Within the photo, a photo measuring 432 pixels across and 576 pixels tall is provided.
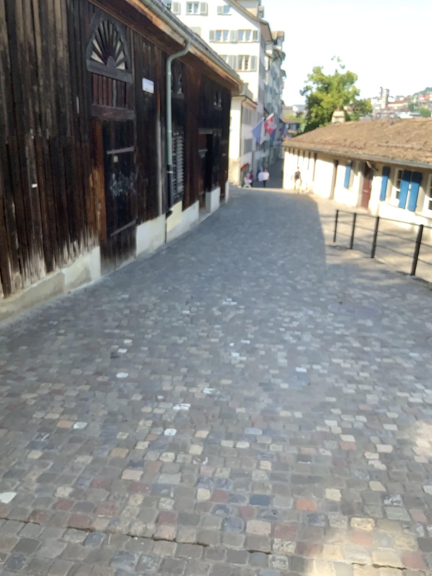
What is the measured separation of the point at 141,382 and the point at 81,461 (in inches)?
46.3

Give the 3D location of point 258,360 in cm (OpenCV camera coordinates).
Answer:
(38, 68, 446)

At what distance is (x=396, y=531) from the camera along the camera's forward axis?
7.21ft

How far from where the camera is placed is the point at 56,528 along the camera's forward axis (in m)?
2.18

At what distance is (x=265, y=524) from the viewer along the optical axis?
2.22 m

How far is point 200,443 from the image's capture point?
2.93 m

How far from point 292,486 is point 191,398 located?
1242 millimetres

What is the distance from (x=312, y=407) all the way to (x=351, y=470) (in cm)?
82

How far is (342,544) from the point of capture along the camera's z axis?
2.10m

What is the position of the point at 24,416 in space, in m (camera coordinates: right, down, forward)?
(-1.28, 0.87, 3.23)

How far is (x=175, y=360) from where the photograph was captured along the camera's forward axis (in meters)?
4.39

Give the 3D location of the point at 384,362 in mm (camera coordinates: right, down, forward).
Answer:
(1556, 704, 4500)

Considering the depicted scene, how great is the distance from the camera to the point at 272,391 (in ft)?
12.3

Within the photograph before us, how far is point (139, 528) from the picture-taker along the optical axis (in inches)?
86.1

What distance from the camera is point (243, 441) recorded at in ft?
9.72

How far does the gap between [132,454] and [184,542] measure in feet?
2.59
